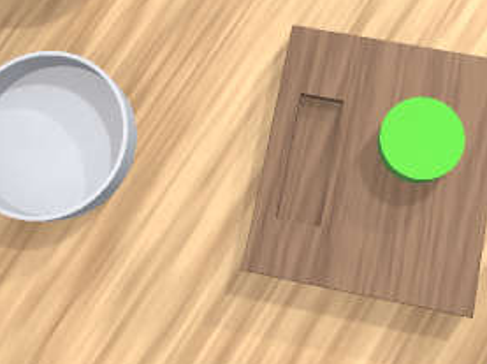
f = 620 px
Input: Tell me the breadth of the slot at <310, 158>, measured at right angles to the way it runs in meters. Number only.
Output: 0.019
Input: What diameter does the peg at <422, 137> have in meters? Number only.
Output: 0.034
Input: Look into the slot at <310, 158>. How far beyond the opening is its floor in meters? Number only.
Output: 0.005
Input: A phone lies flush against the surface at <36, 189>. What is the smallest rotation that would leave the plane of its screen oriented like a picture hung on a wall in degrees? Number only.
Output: 90
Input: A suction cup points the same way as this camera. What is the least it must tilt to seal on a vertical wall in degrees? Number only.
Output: 80
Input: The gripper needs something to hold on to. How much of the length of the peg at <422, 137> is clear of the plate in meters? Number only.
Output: 0.013
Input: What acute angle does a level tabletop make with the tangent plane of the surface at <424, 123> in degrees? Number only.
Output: 0
